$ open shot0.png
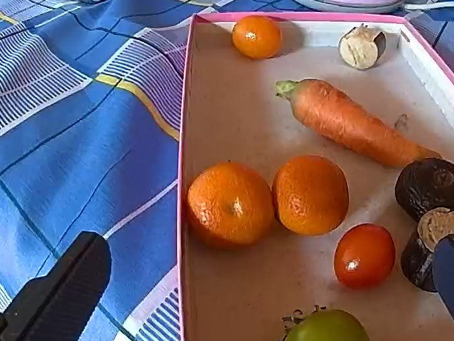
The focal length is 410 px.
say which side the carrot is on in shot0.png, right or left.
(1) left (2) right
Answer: 2
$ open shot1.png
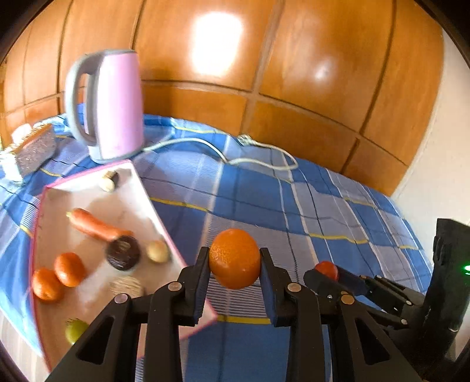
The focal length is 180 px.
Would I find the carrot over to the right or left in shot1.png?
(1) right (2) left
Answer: 2
